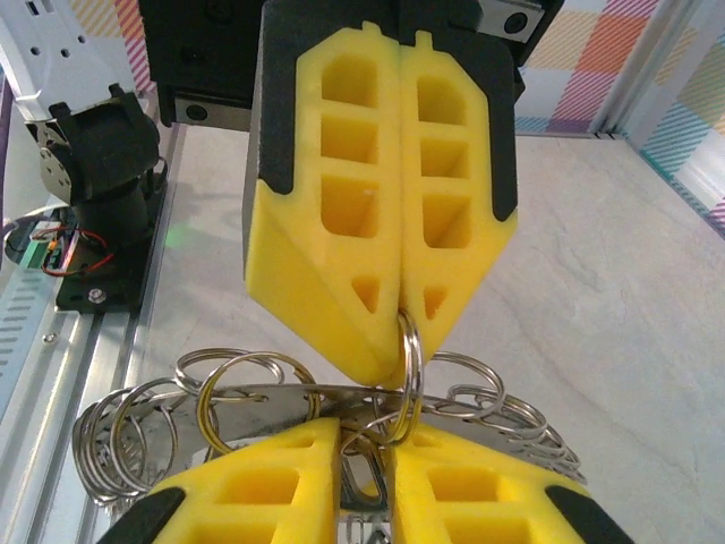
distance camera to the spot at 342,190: 7.7 centimetres.
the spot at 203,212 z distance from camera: 49.8 centimetres.
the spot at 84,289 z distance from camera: 39.5 centimetres.
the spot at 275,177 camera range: 7.2 centimetres.
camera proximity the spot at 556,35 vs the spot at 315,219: The spot at 315,219.
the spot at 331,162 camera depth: 7.5 centimetres.
